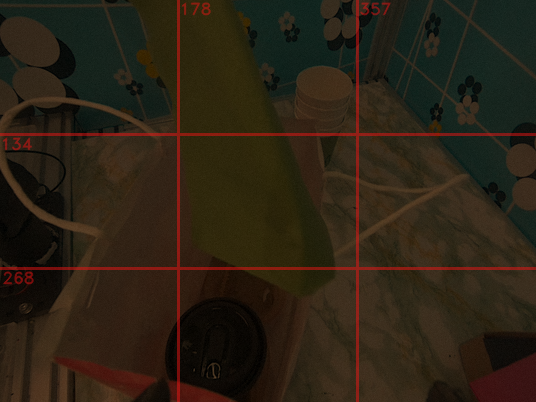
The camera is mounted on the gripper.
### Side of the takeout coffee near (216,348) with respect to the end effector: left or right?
left

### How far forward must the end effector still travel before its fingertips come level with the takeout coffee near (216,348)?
0.131m

